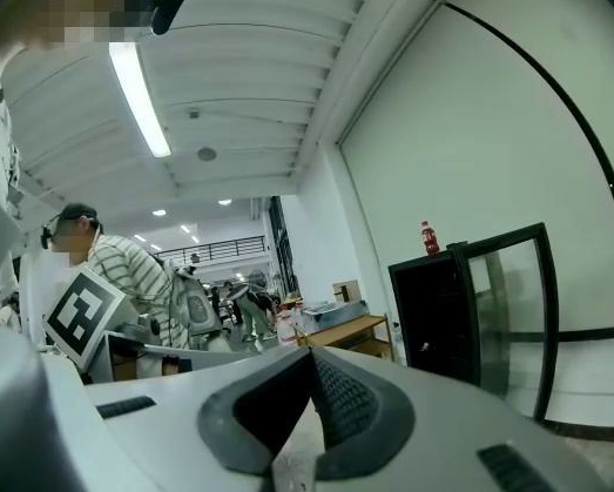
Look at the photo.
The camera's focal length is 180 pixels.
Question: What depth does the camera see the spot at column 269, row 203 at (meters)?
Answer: 5.25 m.

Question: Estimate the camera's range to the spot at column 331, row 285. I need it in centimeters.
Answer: 216 cm.

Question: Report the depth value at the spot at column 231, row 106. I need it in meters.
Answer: 1.45 m.

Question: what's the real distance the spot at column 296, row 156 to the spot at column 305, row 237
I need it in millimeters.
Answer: 1210 mm.

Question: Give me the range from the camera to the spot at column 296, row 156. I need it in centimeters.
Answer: 243 cm.

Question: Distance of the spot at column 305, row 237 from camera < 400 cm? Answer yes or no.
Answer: Yes.

